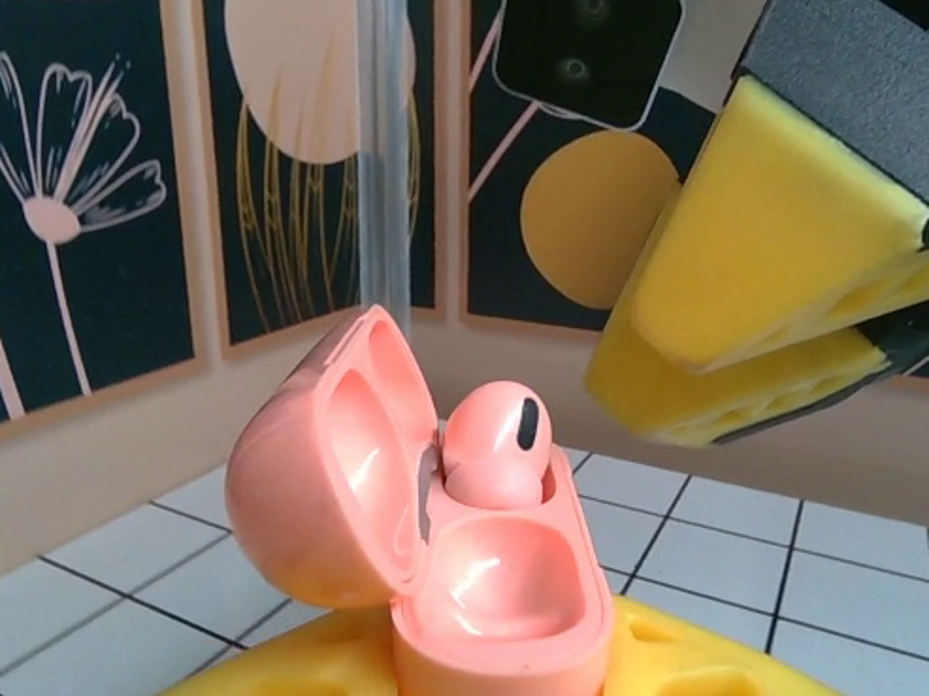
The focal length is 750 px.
**Question:** the depth at the salmon-pink charging case at (500, 598)? A rough figure will do. Don't use digits.
**Answer:** eight centimetres

**Question:** Please check if the earbud at (496, 444)'s width goes beyond 3 centimetres.
**Answer:** no

**Question:** Report the depth value at the flipped-up lid at (323, 466). A rough figure will do. Don't use digits.
**Answer:** six centimetres

**Question:** Can you tell how far the earbud at (496, 444) is from the camera? A rough figure will do. Don't use digits.
**Answer:** nine centimetres

